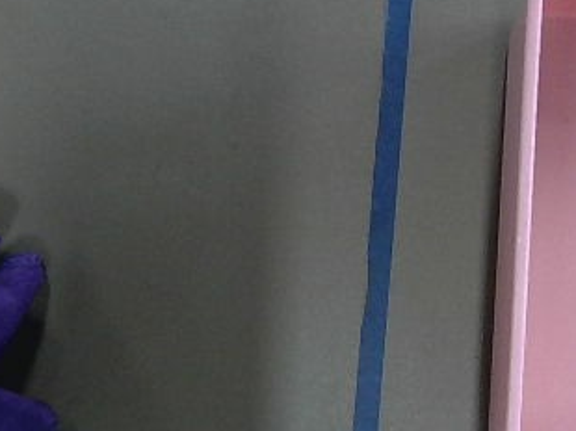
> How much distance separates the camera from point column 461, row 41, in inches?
Around 13.0 inches.
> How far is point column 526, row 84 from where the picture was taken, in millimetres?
Around 236 millimetres.
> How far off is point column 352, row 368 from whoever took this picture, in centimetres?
Around 34.9 centimetres.
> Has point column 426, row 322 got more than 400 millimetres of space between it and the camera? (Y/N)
N.
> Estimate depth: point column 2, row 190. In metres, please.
Around 0.359 metres.
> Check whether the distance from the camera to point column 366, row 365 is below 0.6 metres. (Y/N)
Y.
